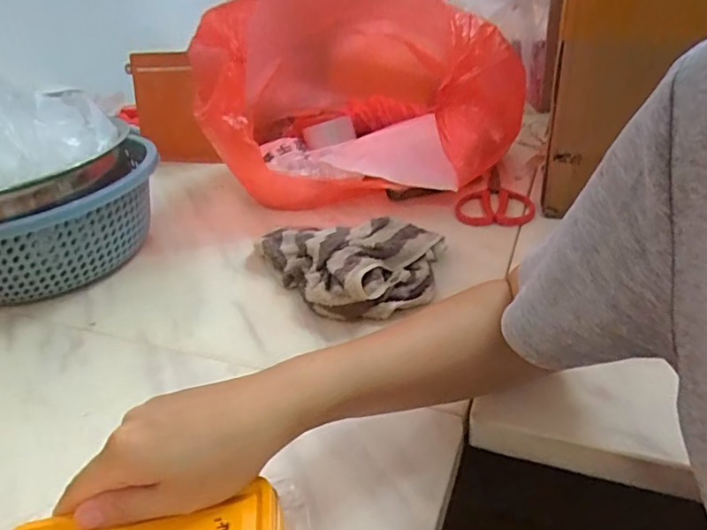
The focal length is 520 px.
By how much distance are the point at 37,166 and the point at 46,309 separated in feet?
0.545

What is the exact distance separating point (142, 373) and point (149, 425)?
238mm

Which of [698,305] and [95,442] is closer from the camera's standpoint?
[698,305]

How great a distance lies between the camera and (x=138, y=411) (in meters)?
0.276

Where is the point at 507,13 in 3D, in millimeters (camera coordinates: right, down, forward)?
(341, -556, 1147)

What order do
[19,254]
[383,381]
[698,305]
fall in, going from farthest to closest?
[19,254] > [383,381] > [698,305]

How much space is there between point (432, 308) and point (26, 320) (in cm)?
46.3

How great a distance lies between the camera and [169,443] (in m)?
0.255

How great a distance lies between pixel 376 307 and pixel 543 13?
3.164 feet

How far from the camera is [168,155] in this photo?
3.836 ft

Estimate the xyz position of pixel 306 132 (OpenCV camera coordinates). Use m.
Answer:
(-0.082, -0.229, 0.898)

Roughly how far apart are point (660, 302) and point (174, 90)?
36.80 inches

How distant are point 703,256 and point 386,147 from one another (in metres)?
0.618

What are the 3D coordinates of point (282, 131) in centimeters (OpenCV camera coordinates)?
(-13.8, -25.9, 100.5)

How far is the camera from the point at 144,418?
26.8 cm

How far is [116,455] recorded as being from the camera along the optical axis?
25.4 cm

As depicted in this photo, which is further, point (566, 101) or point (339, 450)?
point (566, 101)

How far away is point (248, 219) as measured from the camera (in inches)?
28.80

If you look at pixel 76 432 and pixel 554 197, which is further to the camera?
pixel 554 197

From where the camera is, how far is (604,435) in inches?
14.49

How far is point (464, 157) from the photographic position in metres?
0.682

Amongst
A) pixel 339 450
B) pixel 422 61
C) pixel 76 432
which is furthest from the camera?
pixel 422 61

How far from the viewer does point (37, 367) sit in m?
0.497
